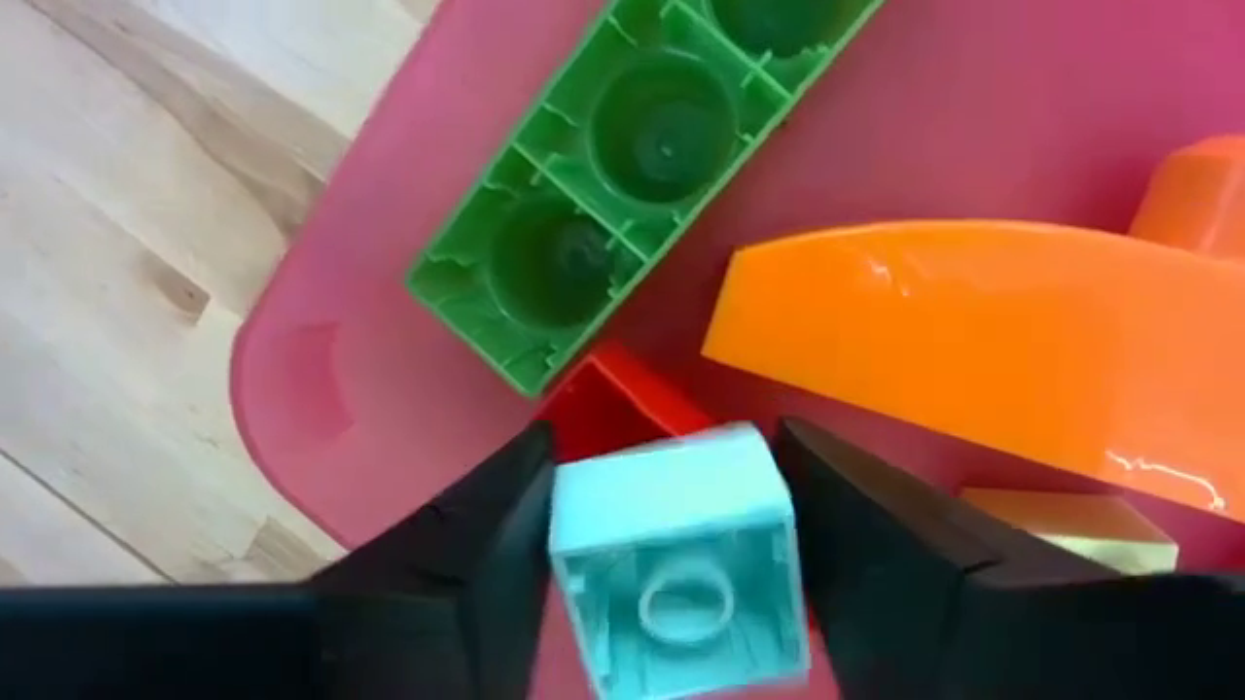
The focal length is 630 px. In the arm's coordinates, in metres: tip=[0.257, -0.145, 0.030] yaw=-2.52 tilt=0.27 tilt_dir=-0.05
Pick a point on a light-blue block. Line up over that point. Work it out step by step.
Light-blue block: pixel (672, 531)
Where the gripper would land: (680, 454)
Gap right in the picture ≈ 0.003 m
Gap up in the picture ≈ 0.000 m
Picture right, in the arm's axes = (cos(yaw), sin(yaw)) = (cos(-2.52), sin(-2.52)) = (-0.813, -0.582)
Picture up, in the arm's axes = (-sin(yaw), cos(yaw)) = (0.582, -0.813)
Move = gap right × picture right + gap up × picture up = 0.003 × (-0.813, -0.582) + 0.000 × (0.582, -0.813) = (-0.002, -0.002) m
Target = tip + move = (0.257, -0.145) + (-0.002, -0.002) = (0.255, -0.147) m
Length of the move = √((-0.002)² + (-0.002)²) = 0.003 m
Lined up to begin with (within 0.02 m)? 0.003 < 0.02, so yes
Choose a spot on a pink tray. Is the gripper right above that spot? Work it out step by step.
Pink tray: pixel (996, 107)
Where the gripper would land: (680, 454)
Gap right in the picture ≈ 0.056 m
Gap up in the picture ≈ 0.062 m
Picture right, in the arm's axes = (cos(yaw), sin(yaw)) = (cos(-2.52), sin(-2.52)) = (-0.813, -0.582)
Picture up, in the arm's axes = (-sin(yaw), cos(yaw)) = (0.582, -0.813)
Move = gap right × picture right + gap up × picture up = 0.056 × (-0.813, -0.582) + 0.062 × (0.582, -0.813) = (-0.009, -0.083) m
Target = tip + move = (0.257, -0.145) + (-0.009, -0.083) = (0.248, -0.228) m
Length of the move = √((-0.009)² + (-0.083)²) = 0.083 m
Lined up (within 0.02 m)? 0.083 ≥ 0.02, so no
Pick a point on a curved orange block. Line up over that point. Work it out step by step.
Curved orange block: pixel (1035, 337)
Where the gripper would land: (680, 454)
Gap right in the picture ≈ 0.055 m
Gap up in the picture ≈ 0.022 m
Picture right, in the arm's axes = (cos(yaw), sin(yaw)) = (cos(-2.52), sin(-2.52)) = (-0.813, -0.582)
Picture up, in the arm's axes = (-sin(yaw), cos(yaw)) = (0.582, -0.813)
Move = gap right × picture right + gap up × picture up = 0.055 × (-0.813, -0.582) + 0.022 × (0.582, -0.813) = (-0.032, -0.050) m
Target = tip + move = (0.257, -0.145) + (-0.032, -0.050) = (0.225, -0.195) m
Length of the move = √((-0.032)² + (-0.050)²) = 0.059 m
Lined up to begin with (within 0.02 m)? 0.059 ≥ 0.02, so no
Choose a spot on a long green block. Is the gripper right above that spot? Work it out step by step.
Long green block: pixel (555, 195)
Where the gripper would land: (680, 454)
Gap right in the picture ≈ -0.026 m
Gap up in the picture ≈ 0.044 m
Picture right, in the arm's axes = (cos(yaw), sin(yaw)) = (cos(-2.52), sin(-2.52)) = (-0.813, -0.582)
Picture up, in the arm's axes = (-sin(yaw), cos(yaw)) = (0.582, -0.813)
Move = gap right × picture right + gap up × picture up = -0.026 × (-0.813, -0.582) + 0.044 × (0.582, -0.813) = (0.047, -0.021) m
Target = tip + move = (0.257, -0.145) + (0.047, -0.021) = (0.304, -0.166) m
Length of the move = √(0.047² + (-0.021)²) = 0.051 m
Lined up (within 0.02 m)? 0.051 ≥ 0.02, so no
